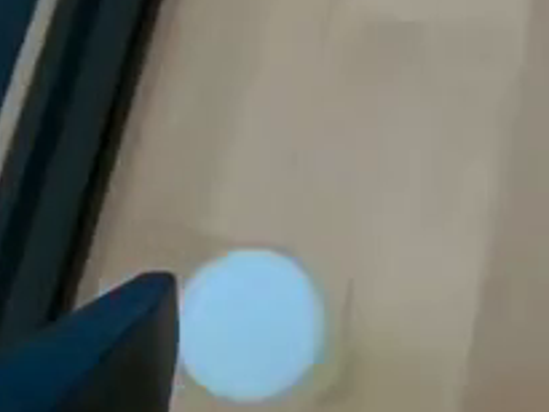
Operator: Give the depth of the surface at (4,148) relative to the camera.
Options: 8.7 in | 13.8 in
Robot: 8.7 in
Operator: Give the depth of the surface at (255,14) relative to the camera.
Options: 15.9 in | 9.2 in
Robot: 9.2 in
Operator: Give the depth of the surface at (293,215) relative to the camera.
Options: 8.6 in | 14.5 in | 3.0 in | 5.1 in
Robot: 8.6 in
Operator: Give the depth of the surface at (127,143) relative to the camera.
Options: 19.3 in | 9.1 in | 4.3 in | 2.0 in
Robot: 9.1 in
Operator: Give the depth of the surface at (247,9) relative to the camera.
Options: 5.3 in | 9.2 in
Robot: 9.2 in
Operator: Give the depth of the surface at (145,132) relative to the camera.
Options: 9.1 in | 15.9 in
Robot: 9.1 in
